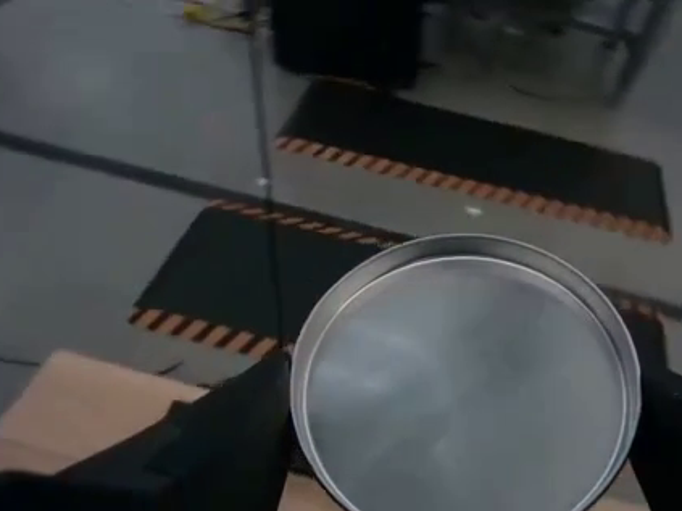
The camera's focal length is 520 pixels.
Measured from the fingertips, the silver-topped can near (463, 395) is 0.9 cm away.
